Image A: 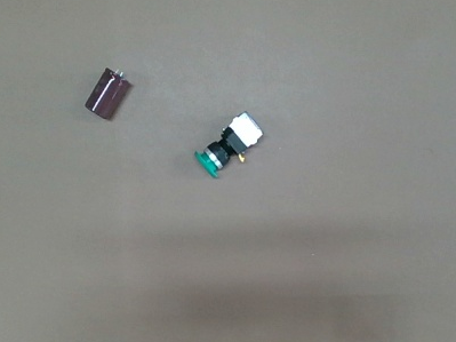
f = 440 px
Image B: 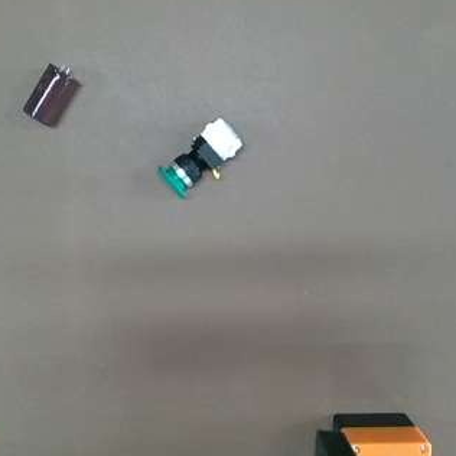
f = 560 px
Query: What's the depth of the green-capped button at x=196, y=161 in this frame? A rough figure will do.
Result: 20 inches
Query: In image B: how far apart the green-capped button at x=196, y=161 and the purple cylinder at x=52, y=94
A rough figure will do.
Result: 6 inches
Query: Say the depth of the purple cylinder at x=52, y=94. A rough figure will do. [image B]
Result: 20 inches
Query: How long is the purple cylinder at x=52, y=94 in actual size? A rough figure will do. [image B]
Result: 2 inches
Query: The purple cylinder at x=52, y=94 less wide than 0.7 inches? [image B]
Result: Nope
